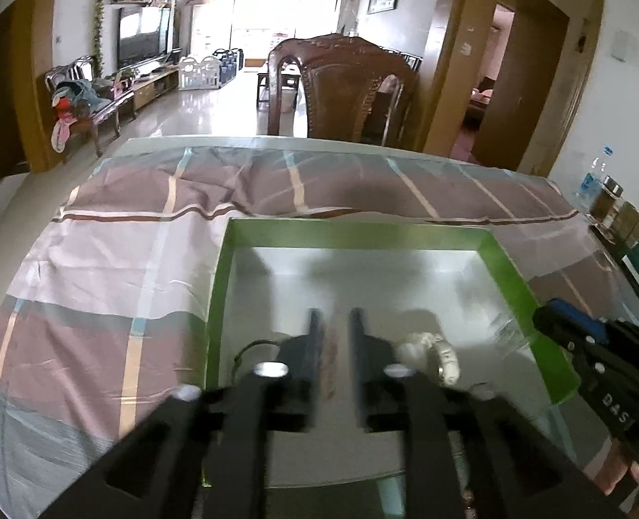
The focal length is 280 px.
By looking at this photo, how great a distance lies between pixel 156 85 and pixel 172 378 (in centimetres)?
434.4

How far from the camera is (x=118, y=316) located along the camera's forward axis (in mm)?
221

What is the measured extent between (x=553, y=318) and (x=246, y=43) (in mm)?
5905

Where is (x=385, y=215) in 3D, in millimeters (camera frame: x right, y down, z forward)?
(93, -62, 387)

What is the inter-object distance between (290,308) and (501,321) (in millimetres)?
218

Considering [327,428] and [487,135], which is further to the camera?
[487,135]

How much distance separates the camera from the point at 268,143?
51.0 centimetres

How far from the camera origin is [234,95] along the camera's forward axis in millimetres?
3377

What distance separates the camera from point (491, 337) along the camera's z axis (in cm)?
24.7

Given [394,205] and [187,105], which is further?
[187,105]

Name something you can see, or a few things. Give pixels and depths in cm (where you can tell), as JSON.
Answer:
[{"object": "water bottle", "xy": [593, 175]}, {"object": "table", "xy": [104, 275], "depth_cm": 24.7}, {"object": "white bracelet", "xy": [443, 357]}, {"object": "green-walled box", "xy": [511, 271], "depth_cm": 23.9}, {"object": "blurred reddish strand", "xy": [331, 357]}]

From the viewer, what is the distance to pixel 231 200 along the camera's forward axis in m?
0.356

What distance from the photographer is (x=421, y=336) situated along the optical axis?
0.720 ft

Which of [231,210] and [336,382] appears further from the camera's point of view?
[231,210]

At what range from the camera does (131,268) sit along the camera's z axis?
0.262m

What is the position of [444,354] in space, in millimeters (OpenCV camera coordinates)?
(98, 76, 198)

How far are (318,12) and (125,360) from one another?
593.7cm

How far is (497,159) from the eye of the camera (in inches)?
98.53
